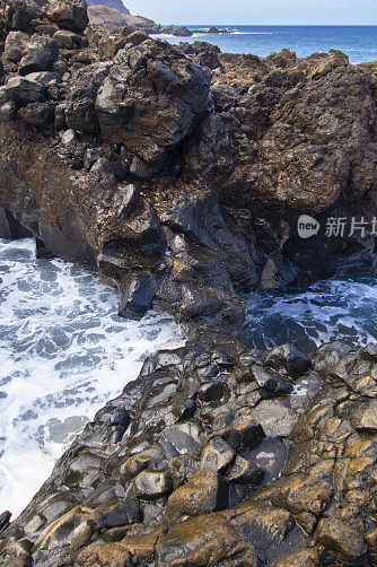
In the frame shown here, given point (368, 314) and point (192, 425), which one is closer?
point (192, 425)

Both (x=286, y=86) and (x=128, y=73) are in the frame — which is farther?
(x=286, y=86)

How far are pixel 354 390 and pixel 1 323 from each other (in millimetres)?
7445

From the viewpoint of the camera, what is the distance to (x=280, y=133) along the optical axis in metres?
11.0

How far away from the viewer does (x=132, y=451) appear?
6.19 meters

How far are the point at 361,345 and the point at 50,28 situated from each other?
11703 mm

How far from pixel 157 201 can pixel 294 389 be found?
5.20m

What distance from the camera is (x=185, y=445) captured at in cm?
605

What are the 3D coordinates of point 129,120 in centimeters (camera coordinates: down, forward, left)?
(-376, 963, 136)

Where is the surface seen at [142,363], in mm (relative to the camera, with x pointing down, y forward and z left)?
(1476, 8659, 883)

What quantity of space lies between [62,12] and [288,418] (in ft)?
39.8

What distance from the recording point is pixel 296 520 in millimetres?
4835

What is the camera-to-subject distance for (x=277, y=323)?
34.1 ft

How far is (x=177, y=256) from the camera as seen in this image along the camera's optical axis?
9525 millimetres

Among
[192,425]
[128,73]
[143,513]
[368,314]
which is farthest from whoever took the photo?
[368,314]

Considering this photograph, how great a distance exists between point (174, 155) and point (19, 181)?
13.8 feet

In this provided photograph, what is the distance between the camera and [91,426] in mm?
7177

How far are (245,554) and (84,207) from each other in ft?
24.6

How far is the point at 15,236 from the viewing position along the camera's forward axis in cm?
1319

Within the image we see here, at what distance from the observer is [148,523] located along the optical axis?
16.4 ft

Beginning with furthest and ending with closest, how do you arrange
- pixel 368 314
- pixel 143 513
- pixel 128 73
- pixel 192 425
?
pixel 368 314, pixel 128 73, pixel 192 425, pixel 143 513

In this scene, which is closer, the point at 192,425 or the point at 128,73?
the point at 192,425

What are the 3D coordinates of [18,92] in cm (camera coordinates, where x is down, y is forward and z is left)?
(-467, 1005, 414)
